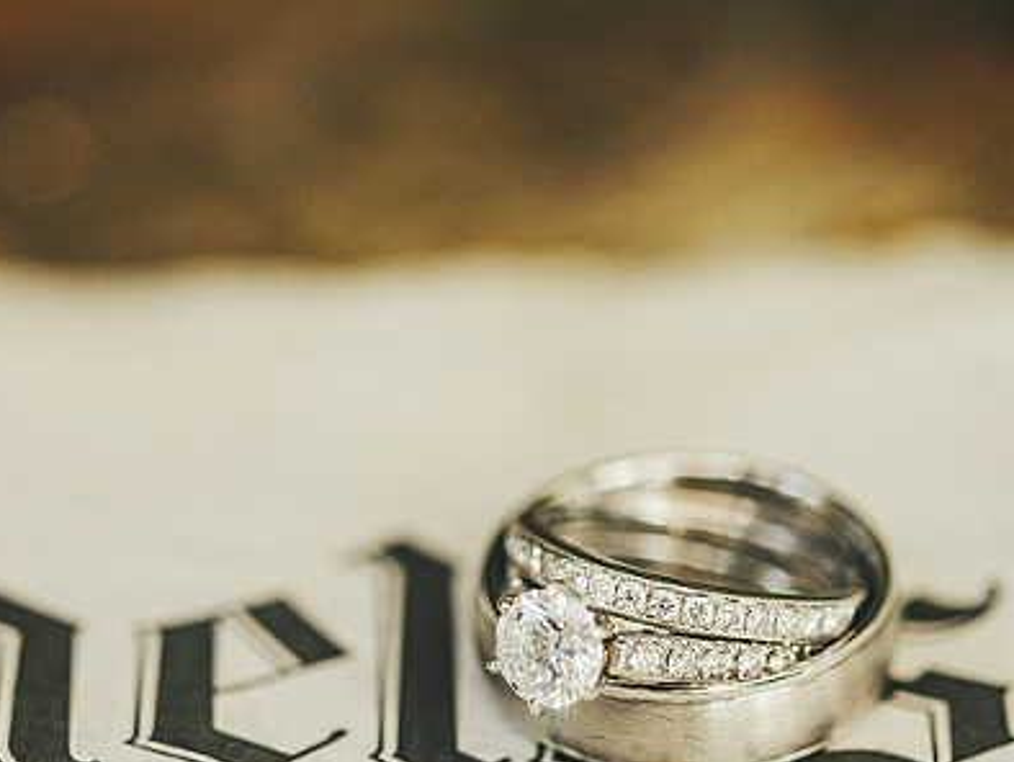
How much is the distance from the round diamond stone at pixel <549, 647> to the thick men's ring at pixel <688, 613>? 0.9 cm
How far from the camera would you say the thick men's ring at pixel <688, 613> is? 13.0 cm
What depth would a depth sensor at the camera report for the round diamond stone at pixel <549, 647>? 12.6 cm
